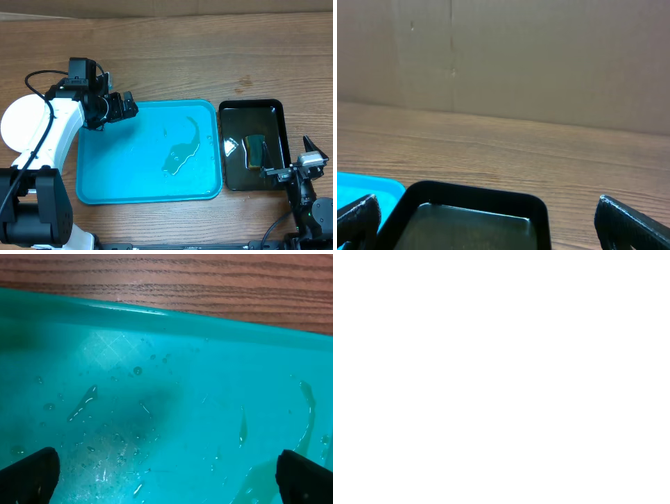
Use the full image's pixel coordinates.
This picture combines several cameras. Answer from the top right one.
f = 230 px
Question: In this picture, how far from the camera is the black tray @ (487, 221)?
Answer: 12.1in.

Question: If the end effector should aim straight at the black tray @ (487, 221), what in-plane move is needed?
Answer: Right 0.1in; down 7.0in.

